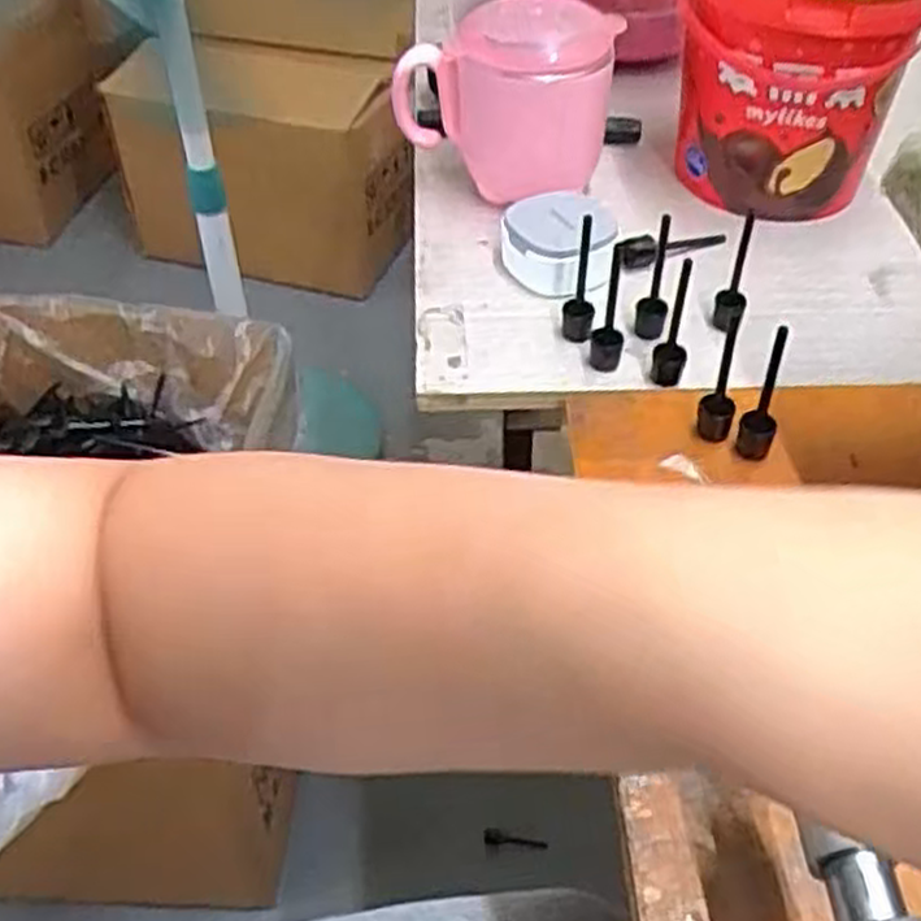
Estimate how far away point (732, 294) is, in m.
0.461
